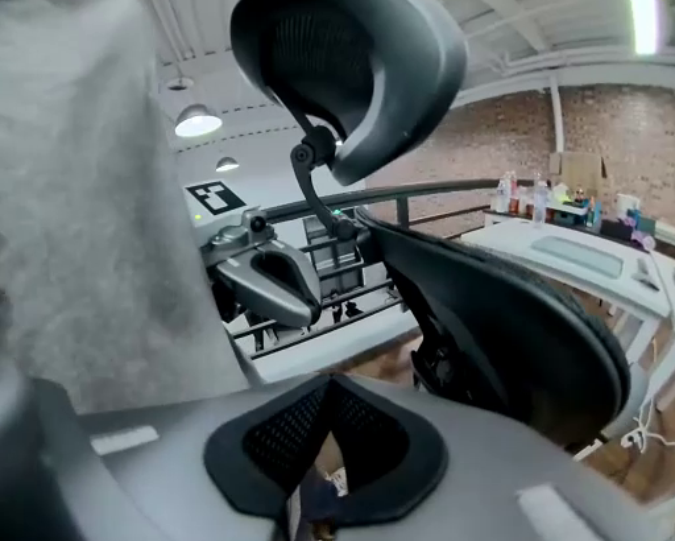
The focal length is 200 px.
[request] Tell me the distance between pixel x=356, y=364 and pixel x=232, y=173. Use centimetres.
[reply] About 533.5 cm apart.
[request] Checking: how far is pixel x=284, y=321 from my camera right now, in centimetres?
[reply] The camera is 16.5 cm from pixel x=284, y=321.
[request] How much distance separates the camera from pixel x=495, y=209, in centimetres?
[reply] 121.8 cm.
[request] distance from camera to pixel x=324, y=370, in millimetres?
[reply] Its depth is about 1130 mm.
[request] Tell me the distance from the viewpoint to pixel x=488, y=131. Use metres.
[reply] It's about 2.467 m away.
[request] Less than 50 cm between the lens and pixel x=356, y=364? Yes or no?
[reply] No.
